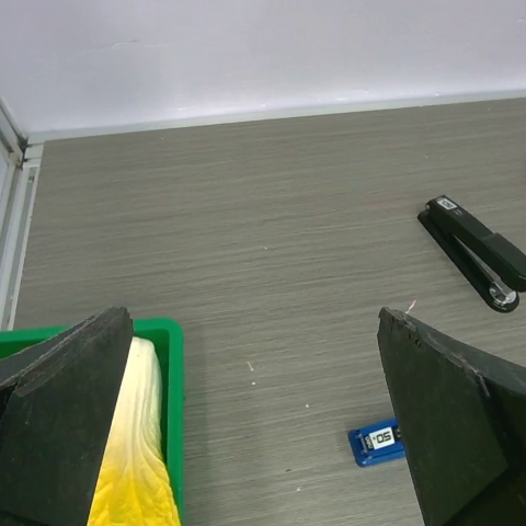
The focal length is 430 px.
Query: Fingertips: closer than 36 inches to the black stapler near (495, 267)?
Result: yes
